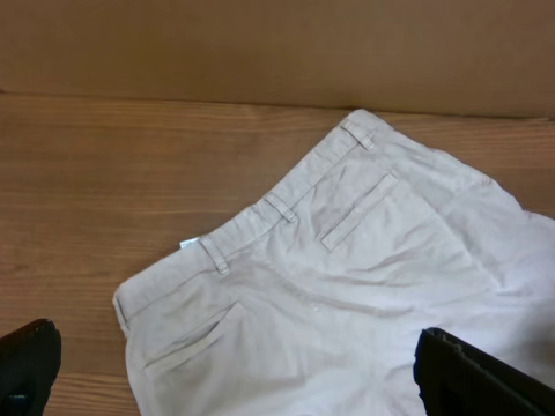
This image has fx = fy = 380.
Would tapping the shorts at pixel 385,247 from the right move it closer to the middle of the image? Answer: yes
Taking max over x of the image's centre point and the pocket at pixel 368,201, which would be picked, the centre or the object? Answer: the object
